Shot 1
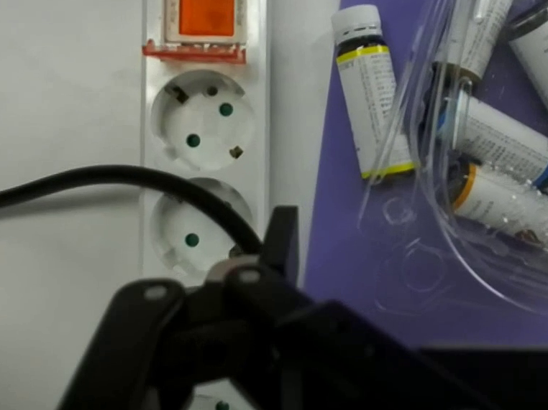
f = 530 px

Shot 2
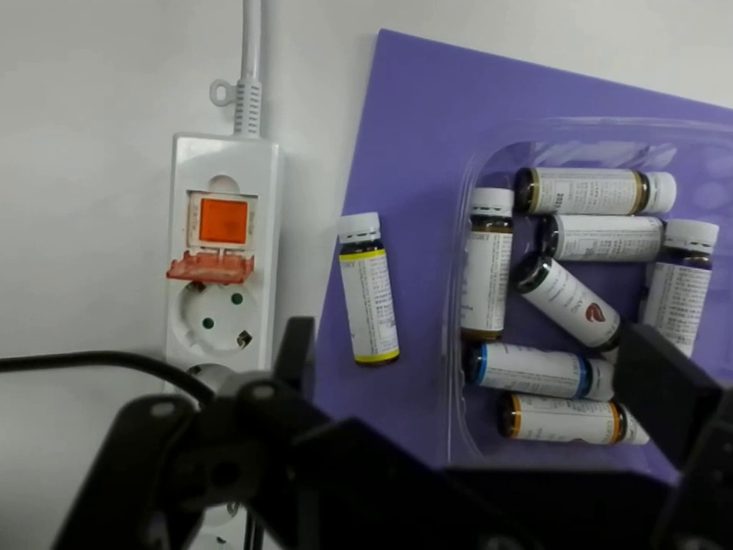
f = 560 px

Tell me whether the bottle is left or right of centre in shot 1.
right
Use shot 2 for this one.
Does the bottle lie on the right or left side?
right
